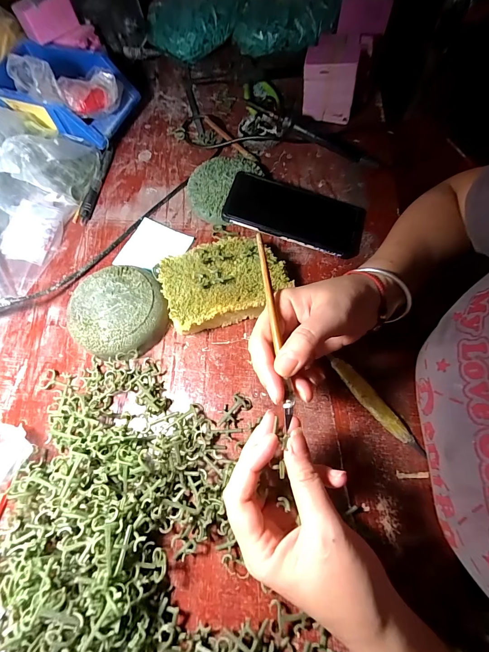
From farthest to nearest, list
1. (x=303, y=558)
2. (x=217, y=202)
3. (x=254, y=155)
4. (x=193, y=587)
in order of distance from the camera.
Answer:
(x=254, y=155) > (x=217, y=202) > (x=193, y=587) > (x=303, y=558)

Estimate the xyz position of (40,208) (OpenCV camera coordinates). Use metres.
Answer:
(-0.261, -0.150, 0.396)

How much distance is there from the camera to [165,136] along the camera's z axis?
0.484m

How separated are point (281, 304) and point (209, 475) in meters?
0.174

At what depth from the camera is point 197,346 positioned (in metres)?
0.343

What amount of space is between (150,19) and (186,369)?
651mm

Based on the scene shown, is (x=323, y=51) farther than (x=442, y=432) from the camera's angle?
Yes

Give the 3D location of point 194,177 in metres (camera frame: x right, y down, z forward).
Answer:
(-0.067, -0.200, 0.418)

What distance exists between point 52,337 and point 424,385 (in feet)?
1.264

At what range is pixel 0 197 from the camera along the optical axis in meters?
0.392

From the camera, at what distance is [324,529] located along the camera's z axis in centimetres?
18.5

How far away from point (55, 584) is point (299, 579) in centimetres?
18.0

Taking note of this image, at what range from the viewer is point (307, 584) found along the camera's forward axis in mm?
181

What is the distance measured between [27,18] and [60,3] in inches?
1.95

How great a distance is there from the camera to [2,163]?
14.37 inches

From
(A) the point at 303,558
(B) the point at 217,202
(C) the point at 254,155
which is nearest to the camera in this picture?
(A) the point at 303,558

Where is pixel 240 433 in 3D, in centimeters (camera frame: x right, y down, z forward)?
(-0.4, 10.5, 30.4)

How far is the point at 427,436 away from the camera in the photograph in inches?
10.14

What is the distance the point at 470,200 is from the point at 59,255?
1.532 feet

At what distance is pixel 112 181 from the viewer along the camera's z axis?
45.4 cm

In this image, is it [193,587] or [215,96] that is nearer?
[193,587]

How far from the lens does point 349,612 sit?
17.6 cm

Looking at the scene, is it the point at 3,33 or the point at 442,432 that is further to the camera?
the point at 3,33
